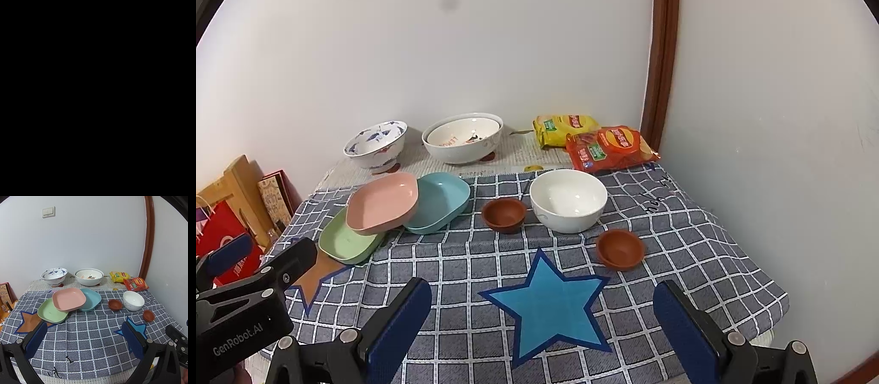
I'm trying to figure out how much farther back the blue-patterned bowl at column 54, row 276 is than the blue plate at column 91, row 299. Any idea (millimeters)?
about 137 millimeters

Give me the depth of the white bowl at column 133, row 300. (in millimeters)
about 456 millimeters

Say which is nearer to the lens: the checked cloth at column 86, row 337 or the green plate at column 51, row 311.
the checked cloth

camera to the pink square plate at column 69, row 299 distance pls
(in millimeters)
about 406 millimeters

Has the point at column 85, row 326 got more than 640 millimeters of space between it and the camera?
no

Determine whether the point at column 143, row 237 is positioned farther from the camera than the point at column 15, row 340.
yes

Is the point at column 112, row 264 located more distant from the camera compared to the point at column 106, row 368?
yes

how far away is the point at column 107, row 272 from the camera in this shot
(in millimeters)
about 737 millimeters

